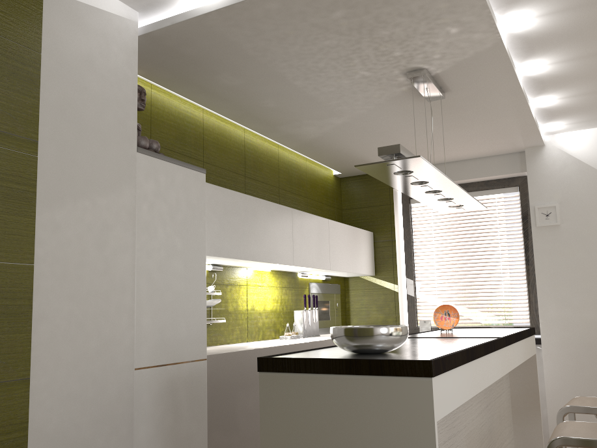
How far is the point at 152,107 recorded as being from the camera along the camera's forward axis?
3517mm

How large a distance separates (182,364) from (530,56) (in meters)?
2.64

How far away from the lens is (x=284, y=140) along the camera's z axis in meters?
4.65

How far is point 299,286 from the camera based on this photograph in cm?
501

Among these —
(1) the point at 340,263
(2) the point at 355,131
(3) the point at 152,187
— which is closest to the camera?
(3) the point at 152,187

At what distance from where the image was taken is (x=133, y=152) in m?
2.67

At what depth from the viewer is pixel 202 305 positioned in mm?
3014

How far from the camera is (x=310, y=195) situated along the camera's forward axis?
536cm

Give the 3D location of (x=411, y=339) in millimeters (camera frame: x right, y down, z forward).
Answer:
(625, 642, 3215)

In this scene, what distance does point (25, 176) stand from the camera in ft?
7.01

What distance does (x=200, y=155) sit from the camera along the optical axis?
3.91m

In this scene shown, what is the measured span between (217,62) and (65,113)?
107cm

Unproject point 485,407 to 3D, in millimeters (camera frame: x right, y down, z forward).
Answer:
(1147, 1130, 3561)

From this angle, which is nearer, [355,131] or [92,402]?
[92,402]

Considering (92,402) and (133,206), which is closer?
(92,402)

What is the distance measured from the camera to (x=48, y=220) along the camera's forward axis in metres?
2.21

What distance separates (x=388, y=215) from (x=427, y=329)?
117 cm

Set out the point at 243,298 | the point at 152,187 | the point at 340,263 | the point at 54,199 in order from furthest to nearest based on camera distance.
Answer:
the point at 340,263
the point at 243,298
the point at 152,187
the point at 54,199

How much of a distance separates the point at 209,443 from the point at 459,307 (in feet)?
10.7

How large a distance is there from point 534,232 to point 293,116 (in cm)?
240

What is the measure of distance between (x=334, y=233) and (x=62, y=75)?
2.99 m

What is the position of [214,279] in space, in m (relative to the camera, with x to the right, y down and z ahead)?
(-0.57, 0.37, 3.92)

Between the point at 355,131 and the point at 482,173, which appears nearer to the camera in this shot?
the point at 355,131
